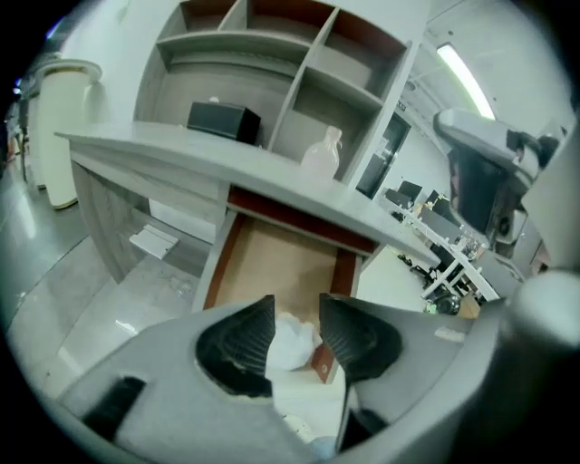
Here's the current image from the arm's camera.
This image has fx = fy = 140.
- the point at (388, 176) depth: 2749 mm
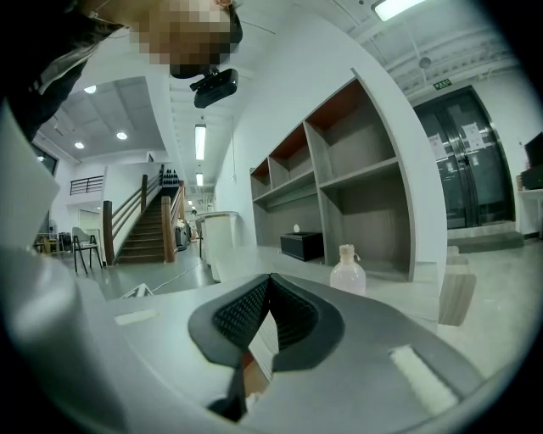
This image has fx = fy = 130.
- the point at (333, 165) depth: 471 mm
